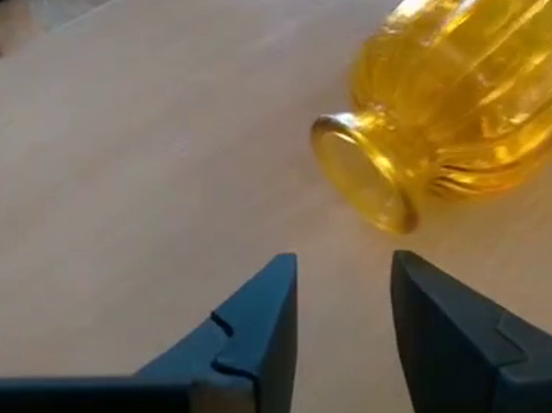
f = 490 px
Which is the closer of the two, the ribbed yellow vase at [532, 38] or point [113, 81]? The ribbed yellow vase at [532, 38]
the depth at point [61, 289] (cm)? Approx. 13.7cm
Distance from camera to point [123, 49]: does it exceed 33cm? True or false? False
